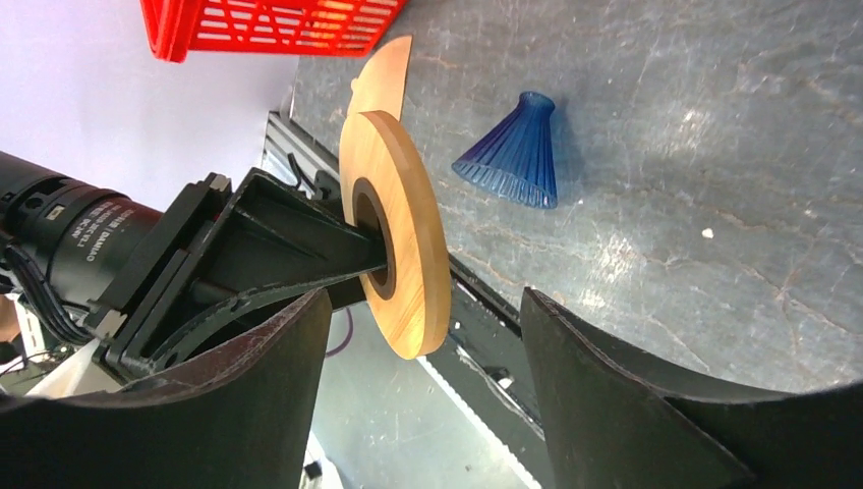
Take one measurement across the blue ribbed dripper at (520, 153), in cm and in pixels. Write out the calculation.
Physical size ≈ 7.2 cm
Edge pixels: (494, 127), (556, 188)
Apparent size = sqrt((556 - 494)^2 + (188 - 127)^2) = 87 px
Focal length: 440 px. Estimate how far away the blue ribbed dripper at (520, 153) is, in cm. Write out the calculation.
Depth = focal length * physical size / apparent size = 440 * 7.2 / 87 = 36.4 cm
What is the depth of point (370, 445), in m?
0.649
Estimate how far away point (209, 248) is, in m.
0.187
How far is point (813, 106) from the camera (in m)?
0.255
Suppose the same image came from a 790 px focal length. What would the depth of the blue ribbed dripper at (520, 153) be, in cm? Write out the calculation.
Depth = focal length * physical size / apparent size = 790 * 7.2 / 87 = 65.4 cm
